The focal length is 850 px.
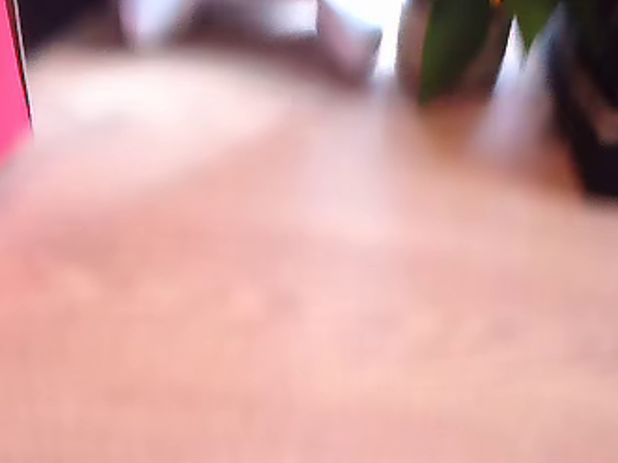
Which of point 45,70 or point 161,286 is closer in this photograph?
point 161,286

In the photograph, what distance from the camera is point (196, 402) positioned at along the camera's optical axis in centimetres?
28.5

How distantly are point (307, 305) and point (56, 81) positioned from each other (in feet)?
0.763

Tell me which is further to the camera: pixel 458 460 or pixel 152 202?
pixel 152 202

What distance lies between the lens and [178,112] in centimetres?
45.9

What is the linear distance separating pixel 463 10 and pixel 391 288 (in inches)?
7.61

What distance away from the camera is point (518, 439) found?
0.278 meters

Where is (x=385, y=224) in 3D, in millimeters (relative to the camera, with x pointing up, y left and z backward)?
(3, -34, -383)

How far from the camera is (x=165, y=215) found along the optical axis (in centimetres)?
37.9

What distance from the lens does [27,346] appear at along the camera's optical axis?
0.996ft

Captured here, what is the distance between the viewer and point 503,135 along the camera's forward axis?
1.511 feet

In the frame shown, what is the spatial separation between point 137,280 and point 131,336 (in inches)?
1.33

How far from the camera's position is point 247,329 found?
31.8cm

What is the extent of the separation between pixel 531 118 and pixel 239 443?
0.287m

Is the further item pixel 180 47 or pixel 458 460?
pixel 180 47

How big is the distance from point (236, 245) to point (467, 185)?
12.4cm

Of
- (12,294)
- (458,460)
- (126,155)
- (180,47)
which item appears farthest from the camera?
(180,47)

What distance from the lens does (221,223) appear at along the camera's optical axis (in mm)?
375

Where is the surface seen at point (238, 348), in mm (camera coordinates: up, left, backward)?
(-43, 26, -308)

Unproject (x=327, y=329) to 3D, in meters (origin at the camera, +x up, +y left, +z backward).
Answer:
(-0.037, -0.007, -0.320)

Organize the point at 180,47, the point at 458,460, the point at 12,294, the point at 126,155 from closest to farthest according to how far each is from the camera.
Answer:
the point at 458,460 → the point at 12,294 → the point at 126,155 → the point at 180,47

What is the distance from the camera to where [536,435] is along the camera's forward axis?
0.281 m

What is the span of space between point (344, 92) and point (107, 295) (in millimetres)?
217
